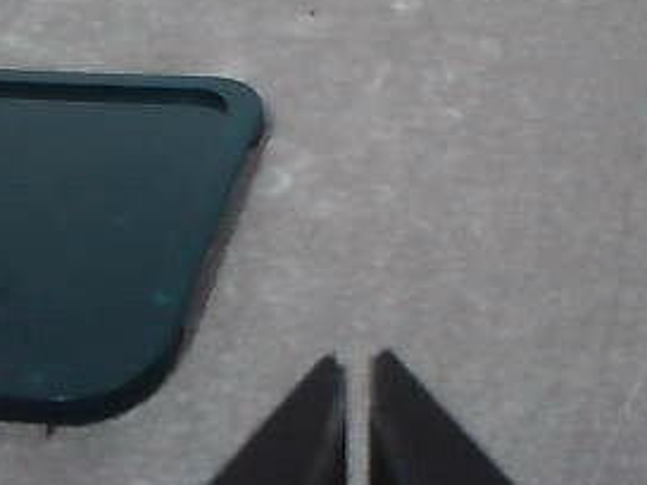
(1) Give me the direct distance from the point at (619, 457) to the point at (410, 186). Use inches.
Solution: 4.8 in
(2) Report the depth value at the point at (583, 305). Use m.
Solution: 0.306 m
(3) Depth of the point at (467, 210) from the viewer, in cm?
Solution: 34.2 cm
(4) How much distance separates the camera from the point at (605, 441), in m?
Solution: 0.268 m
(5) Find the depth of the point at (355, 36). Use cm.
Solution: 43.7 cm
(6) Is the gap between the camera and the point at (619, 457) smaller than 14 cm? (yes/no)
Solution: No
